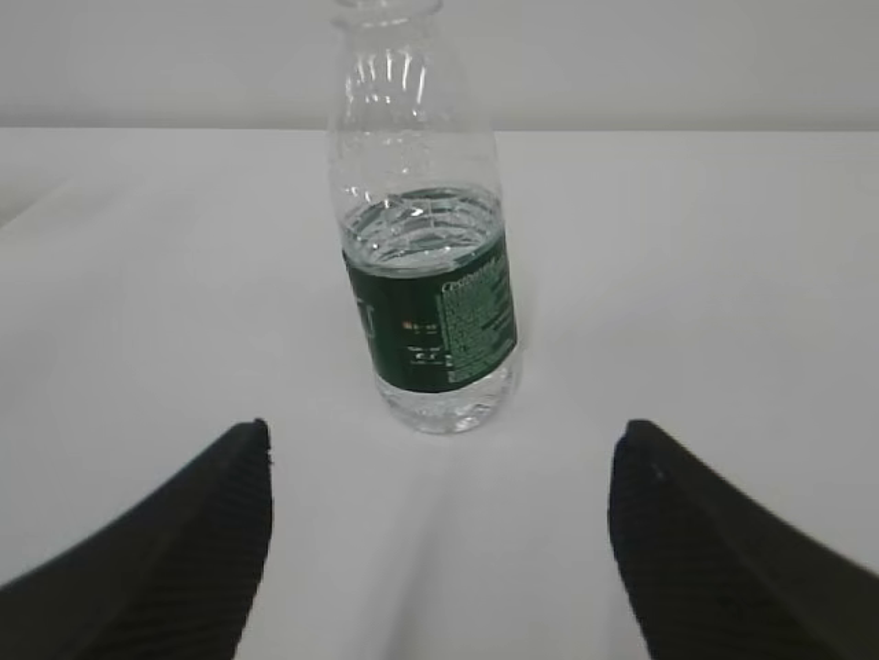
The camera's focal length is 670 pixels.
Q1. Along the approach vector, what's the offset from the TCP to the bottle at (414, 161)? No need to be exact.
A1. 5 inches or so.

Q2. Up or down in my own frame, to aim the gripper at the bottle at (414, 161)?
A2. It's up in the gripper's frame.

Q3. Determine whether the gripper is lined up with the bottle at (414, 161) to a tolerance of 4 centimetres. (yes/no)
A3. Yes

